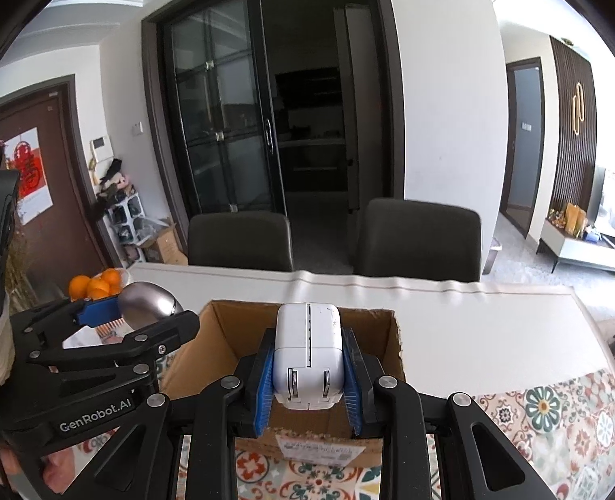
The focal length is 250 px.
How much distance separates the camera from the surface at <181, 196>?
Approx. 66.1 inches.
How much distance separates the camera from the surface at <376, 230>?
Approx. 28.0 inches.
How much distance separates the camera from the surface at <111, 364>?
Approx. 3.1 inches.
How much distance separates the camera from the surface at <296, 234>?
Approx. 94.3 inches.
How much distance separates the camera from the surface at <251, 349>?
Approx. 13.4 inches.
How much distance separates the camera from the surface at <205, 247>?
Approx. 28.6 inches.
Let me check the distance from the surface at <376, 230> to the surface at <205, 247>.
Approx. 20.4 inches.
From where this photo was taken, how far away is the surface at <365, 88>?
Approx. 47.3 inches.
